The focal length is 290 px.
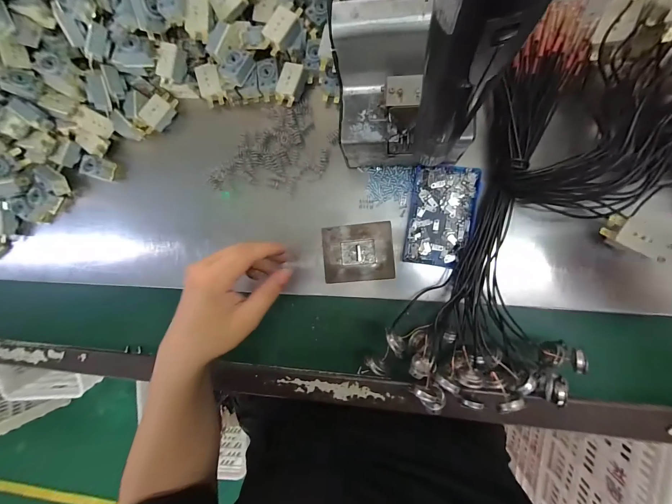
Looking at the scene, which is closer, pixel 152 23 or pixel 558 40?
pixel 558 40

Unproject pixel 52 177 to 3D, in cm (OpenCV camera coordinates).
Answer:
(-40.1, -10.6, 40.4)

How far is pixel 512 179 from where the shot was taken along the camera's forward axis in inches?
11.32

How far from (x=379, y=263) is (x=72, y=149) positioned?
0.46m

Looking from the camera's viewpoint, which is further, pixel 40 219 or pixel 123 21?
pixel 40 219

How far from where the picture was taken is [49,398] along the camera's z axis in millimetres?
1333

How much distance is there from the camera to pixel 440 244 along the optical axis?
1.072 feet

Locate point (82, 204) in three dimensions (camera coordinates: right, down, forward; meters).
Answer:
(-0.378, -0.071, 0.426)

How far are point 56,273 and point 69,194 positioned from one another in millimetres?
119

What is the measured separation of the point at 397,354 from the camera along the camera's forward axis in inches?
11.78

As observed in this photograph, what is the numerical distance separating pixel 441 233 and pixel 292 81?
25.4 centimetres

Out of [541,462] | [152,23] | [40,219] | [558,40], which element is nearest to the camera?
[558,40]

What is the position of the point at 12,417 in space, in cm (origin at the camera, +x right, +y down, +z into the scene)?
(-140.9, 72.0, 124.2)

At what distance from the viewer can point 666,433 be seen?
31.4 centimetres

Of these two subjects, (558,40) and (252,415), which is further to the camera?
(252,415)

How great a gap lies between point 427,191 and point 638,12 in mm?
227

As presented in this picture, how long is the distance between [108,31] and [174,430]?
47.8 cm

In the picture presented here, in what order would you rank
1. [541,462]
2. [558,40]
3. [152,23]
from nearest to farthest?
1. [558,40]
2. [152,23]
3. [541,462]

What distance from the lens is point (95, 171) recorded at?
1.292ft

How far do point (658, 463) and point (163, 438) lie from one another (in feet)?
2.44

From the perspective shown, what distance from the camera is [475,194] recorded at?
1.046 ft

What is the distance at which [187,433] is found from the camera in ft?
1.01

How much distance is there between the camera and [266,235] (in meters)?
0.39
